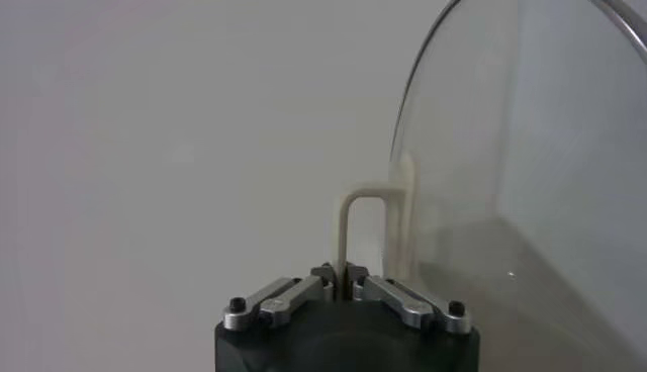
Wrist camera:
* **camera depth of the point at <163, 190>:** 519 mm
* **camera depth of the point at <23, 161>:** 536 mm
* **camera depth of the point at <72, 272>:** 549 mm
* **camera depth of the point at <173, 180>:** 515 mm
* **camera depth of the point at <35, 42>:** 519 mm
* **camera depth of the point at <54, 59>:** 520 mm
